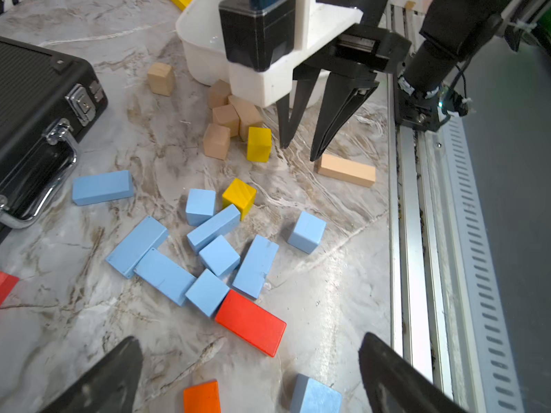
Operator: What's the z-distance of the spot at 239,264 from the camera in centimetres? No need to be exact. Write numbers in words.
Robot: twenty-five centimetres
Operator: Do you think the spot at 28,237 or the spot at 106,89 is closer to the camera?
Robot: the spot at 28,237
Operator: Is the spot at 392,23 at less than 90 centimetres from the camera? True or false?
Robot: true
